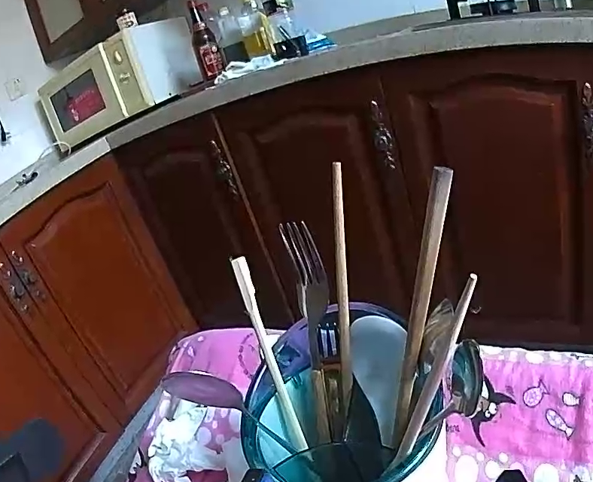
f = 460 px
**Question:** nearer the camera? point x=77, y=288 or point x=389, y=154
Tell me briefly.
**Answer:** point x=389, y=154

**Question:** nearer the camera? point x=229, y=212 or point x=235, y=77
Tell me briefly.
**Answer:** point x=235, y=77

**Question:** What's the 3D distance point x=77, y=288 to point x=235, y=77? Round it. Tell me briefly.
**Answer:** 66 cm or so.

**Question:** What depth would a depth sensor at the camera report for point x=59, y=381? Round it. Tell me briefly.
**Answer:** 106 cm, roughly.

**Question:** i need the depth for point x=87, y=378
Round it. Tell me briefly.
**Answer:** It's 114 cm away.

